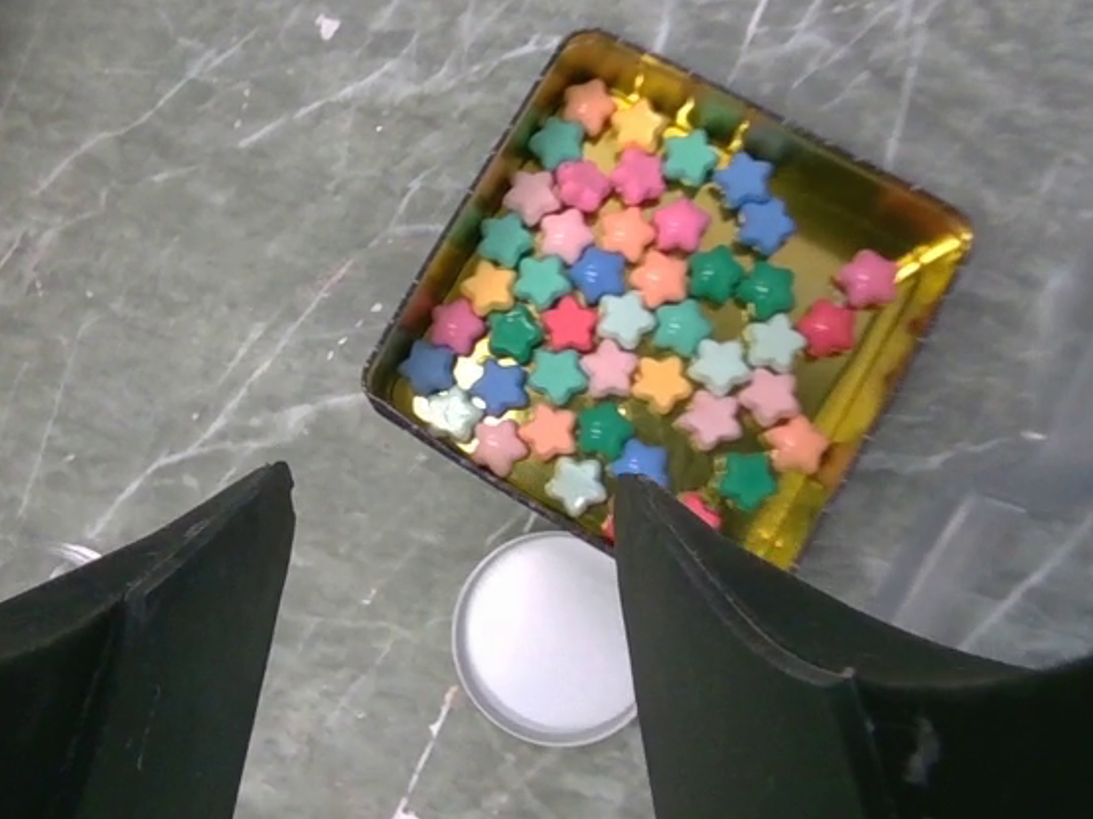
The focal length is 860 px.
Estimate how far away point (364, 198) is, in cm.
38.7
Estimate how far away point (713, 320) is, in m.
0.36
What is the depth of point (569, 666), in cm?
35.2
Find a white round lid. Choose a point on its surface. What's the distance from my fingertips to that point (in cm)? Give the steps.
Where the fingertips would meet: at (448, 487), depth ≈ 14.9 cm
White round lid: at (537, 614), depth ≈ 35.5 cm
Ahead = object depth - fingertip depth = 35.5 - 14.9 = 20.6 cm
Right of the fingertips ≈ 2.9 cm
Down from the fingertips ≈ 7.9 cm
Total distance = sqrt(ahead^2 + right^2 + down^2) = sqrt(20.6^2 + 2.9^2 + 7.9^2) = 22.3 cm
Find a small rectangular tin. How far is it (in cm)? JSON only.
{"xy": [857, 210], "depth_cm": 34.1}
